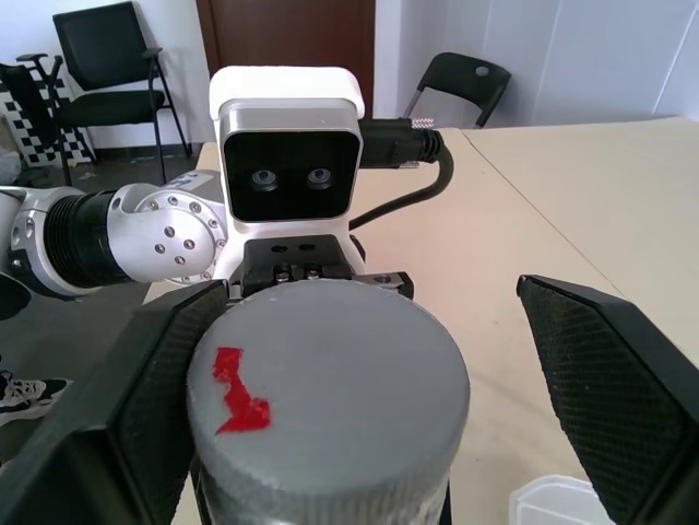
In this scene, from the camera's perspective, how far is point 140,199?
24.8 cm

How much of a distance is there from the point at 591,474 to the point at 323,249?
100 mm

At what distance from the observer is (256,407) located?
0.066 metres

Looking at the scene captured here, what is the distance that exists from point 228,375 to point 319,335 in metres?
0.017

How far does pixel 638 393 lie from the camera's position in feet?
0.204

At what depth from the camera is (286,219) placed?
0.502 ft

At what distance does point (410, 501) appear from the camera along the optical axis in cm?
6.2

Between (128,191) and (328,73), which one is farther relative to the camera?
(128,191)

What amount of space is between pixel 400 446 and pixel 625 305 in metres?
0.047

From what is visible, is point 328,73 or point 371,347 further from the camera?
point 328,73

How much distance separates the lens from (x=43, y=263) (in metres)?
0.236

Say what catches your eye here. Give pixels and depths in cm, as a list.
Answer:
- lid [328,384]: 6.9 cm

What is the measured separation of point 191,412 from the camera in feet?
0.220

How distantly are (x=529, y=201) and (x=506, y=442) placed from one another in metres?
0.341

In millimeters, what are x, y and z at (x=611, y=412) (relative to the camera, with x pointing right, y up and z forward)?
(44, -25, 68)

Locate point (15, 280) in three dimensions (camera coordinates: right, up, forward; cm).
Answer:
(-18.9, -1.1, 24.7)

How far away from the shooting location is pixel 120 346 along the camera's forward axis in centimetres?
6.4

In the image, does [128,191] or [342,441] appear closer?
[342,441]
